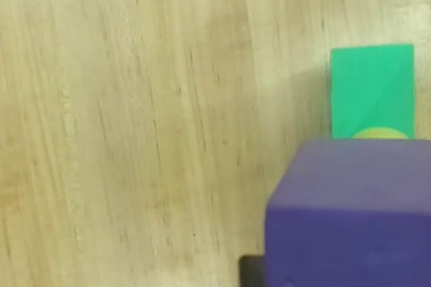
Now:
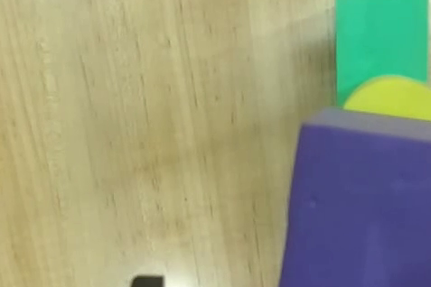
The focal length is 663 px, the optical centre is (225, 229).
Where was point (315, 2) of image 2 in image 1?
[315, 56]
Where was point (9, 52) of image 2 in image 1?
[32, 98]
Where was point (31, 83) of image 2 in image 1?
[52, 126]
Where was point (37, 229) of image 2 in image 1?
[55, 261]
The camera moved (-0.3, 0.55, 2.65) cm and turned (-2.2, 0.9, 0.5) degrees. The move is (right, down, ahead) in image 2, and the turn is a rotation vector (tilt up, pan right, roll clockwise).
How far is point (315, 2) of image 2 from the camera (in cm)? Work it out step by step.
Same point in image 1: (315, 56)
Lens distortion: small
With the camera's turn undone = (315, 56) rotated by (2.2, -0.9, -0.5) degrees = (304, 28)
Shift in y = 28 − 2 = 26 px
Pixels from centre = 28 − 229 = -201 px
Depth = (focal length × move down − pixels from centre × move ahead) / shift = (663 × 0.55 − (-201) × 2.65) / 26 = (364.65 − (-532.65)) / 26 = 897.3 / 26 = 34.5 cm
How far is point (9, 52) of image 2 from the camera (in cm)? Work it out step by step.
Same point in image 1: (32, 98)
Lens distortion: small
With the camera's turn undone = (32, 98) rotated by (2.2, -0.9, -0.5) degrees = (18, 72)
Shift in y = 72 − 52 = 20 px
Pixels from centre = 72 − 229 = -157 px
Depth = (focal length × move down − pixels from centre × move ahead) / shift = (663 × 0.55 − (-157) × 2.65) / 20 = (364.65 − (-416.05)) / 20 = 780.7 / 20 = 39.0 cm
